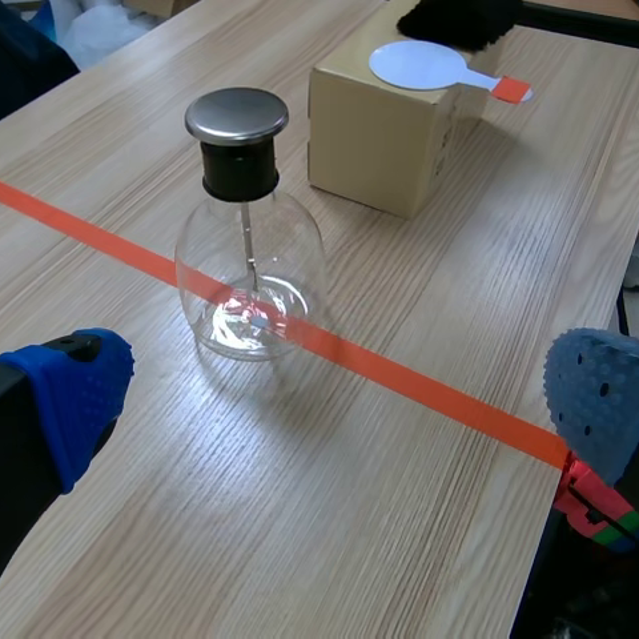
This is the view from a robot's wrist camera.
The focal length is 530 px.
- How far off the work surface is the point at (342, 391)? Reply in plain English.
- Relative to the work surface, the height of the point at (342, 391) is 0 millimeters.
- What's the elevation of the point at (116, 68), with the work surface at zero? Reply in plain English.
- Relative to the work surface, the height of the point at (116, 68) is 0 millimeters.
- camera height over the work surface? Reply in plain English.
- The lens's height over the work surface is 286 millimeters.
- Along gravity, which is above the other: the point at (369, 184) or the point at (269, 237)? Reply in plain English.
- The one that's higher is the point at (269, 237).
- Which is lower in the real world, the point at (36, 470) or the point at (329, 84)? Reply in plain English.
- Of the point at (36, 470) and the point at (329, 84), the point at (329, 84) is lower.
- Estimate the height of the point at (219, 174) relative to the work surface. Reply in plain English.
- Relative to the work surface, the height of the point at (219, 174) is 129 millimeters.
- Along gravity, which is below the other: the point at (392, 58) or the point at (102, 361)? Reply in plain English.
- Of the point at (392, 58) and the point at (102, 361), the point at (392, 58) is lower.
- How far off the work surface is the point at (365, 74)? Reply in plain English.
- Relative to the work surface, the height of the point at (365, 74) is 101 millimeters.
